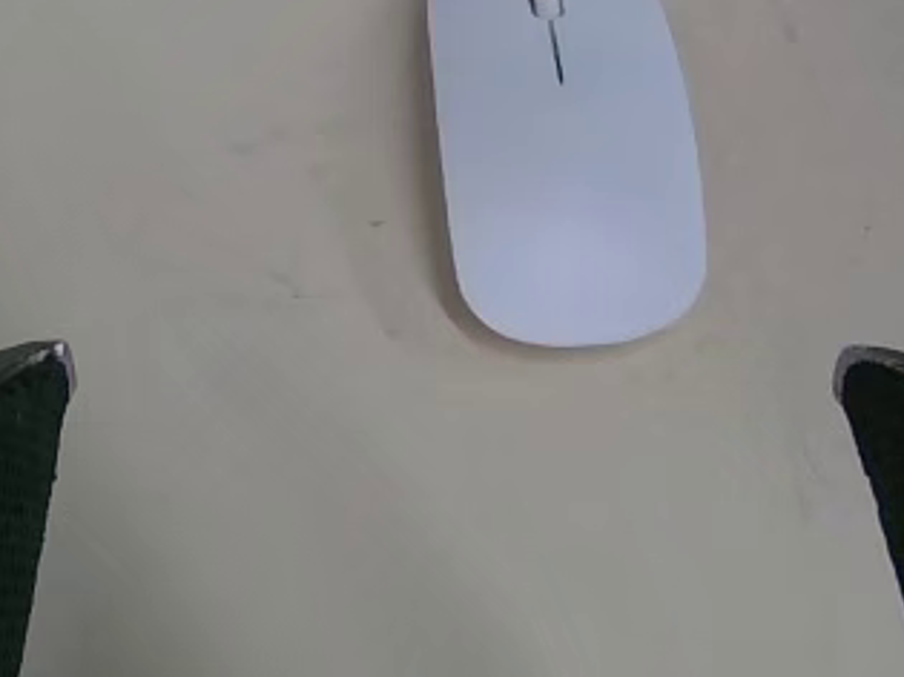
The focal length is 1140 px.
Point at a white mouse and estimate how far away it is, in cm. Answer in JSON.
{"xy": [569, 164], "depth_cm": 25.2}
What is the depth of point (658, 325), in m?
0.238
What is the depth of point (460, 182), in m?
0.251
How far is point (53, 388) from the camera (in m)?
0.099
